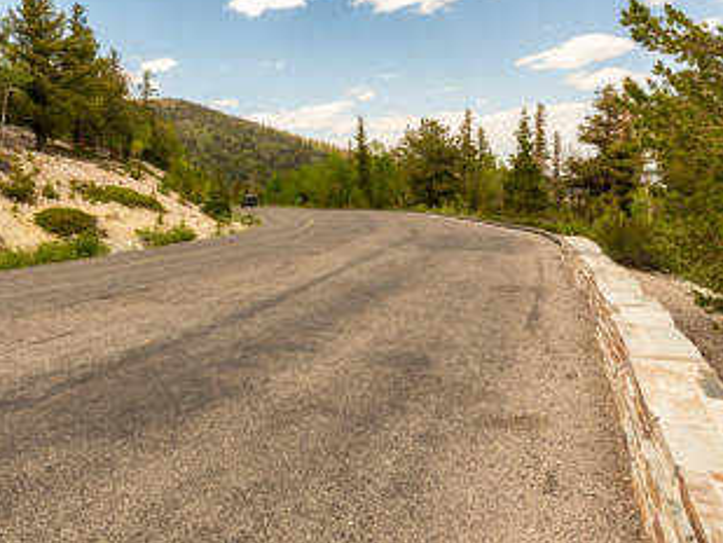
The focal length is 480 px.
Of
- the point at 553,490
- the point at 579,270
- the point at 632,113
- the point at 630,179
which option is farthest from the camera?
the point at 630,179

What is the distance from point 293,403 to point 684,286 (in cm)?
1044

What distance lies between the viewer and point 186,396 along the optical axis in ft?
14.4

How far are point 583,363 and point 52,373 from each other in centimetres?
569

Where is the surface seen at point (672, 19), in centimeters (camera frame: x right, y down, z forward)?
(285, -250, 521)

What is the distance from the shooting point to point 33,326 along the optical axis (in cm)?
580

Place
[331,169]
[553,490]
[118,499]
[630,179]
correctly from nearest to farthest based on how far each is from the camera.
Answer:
1. [118,499]
2. [553,490]
3. [630,179]
4. [331,169]

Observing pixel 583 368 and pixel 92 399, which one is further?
pixel 583 368

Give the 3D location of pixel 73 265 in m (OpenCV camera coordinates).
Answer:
(-7.68, -0.12, 11.36)

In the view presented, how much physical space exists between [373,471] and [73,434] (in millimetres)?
2268

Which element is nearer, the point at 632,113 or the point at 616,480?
the point at 616,480

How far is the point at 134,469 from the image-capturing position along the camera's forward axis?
3.27 m

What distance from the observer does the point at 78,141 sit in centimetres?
3176

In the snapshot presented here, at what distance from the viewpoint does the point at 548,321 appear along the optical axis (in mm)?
7774

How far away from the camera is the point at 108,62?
26.6 m

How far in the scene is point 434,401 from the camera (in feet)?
16.0

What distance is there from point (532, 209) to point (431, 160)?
44.5 ft

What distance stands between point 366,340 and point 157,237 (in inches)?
522

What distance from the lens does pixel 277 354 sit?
5626 millimetres

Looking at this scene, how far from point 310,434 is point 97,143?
139 ft

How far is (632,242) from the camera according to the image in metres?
15.2

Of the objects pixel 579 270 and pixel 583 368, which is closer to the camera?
pixel 583 368

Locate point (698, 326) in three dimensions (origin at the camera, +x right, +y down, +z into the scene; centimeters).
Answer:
(436, 60, 825)
